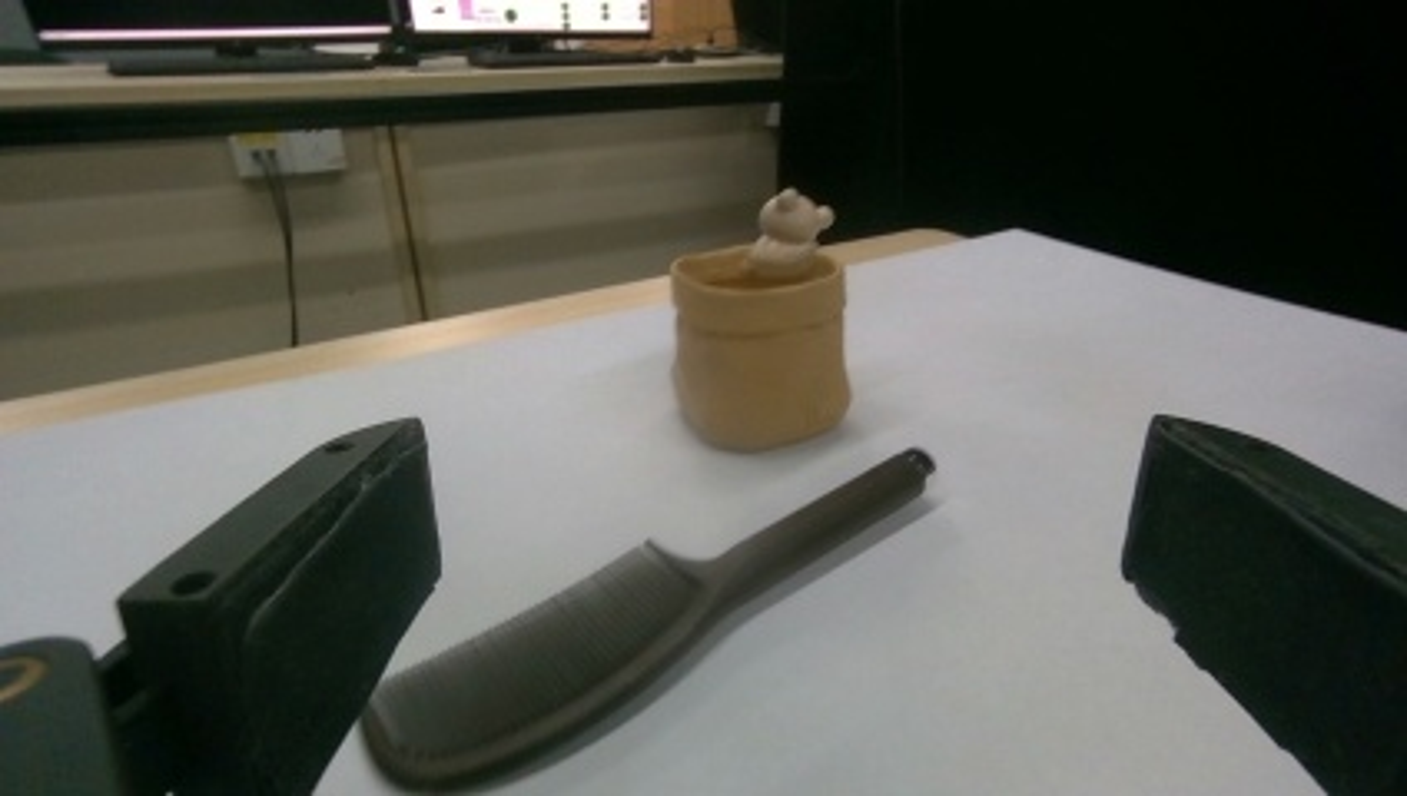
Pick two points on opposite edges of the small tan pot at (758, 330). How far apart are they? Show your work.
Actual span: about 7.1 cm
Edges: (677, 350), (839, 345)
Span in the image = sqrt((839 - 677)^2 + (350 - 345)^2) = 162 px
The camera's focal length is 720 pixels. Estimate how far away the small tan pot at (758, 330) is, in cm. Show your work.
Distance from the camera = focal length * actual span / span in the image = 720 * 7.1 / 162 = 31.6 cm
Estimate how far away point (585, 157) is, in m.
1.523
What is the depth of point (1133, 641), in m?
0.230
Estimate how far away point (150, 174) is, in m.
1.114
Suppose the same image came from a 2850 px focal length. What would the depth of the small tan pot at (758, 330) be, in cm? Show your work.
Distance from the camera = focal length * actual span / span in the image = 2850 * 7.1 / 162 = 124.9 cm
